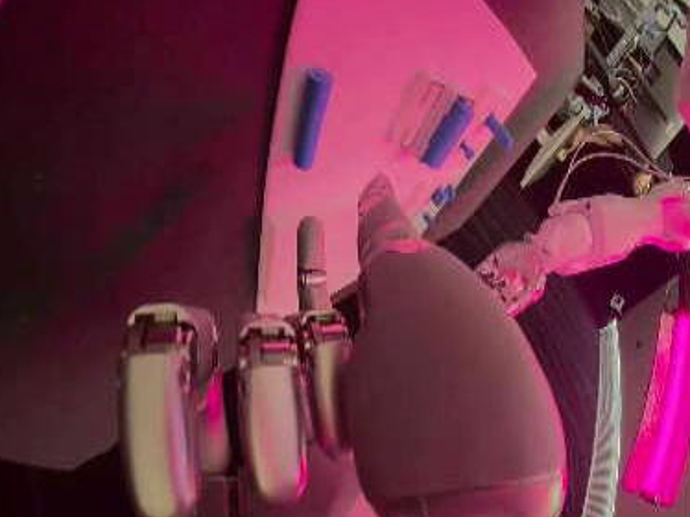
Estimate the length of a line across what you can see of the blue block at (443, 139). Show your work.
True size ≈ 6.4 cm
Edges: (426, 165), (469, 100)
Size in the image = √((469 - 426)² + (165 - 100)²) = 78 px
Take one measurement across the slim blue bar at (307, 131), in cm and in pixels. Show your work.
True size ≈ 5.0 cm
Edges: (300, 169), (320, 69)
Size in the image = √((320 - 300)² + (169 - 69)²) = 102 px
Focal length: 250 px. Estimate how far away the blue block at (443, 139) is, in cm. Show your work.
Depth = focal length × true size / size in the image = 250 × 6.4 / 78 = 20.5 cm
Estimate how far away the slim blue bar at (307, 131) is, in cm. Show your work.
Depth = focal length × true size / size in the image = 250 × 5.0 / 102 = 12.3 cm
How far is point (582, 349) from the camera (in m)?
1.927
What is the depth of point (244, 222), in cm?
16.9
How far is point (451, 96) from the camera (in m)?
0.176
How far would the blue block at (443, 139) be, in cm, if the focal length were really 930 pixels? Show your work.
Depth = focal length × true size / size in the image = 930 × 6.4 / 78 = 76.3 cm
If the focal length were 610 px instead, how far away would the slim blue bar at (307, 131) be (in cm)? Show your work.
Depth = focal length × true size / size in the image = 610 × 5.0 / 102 = 29.9 cm
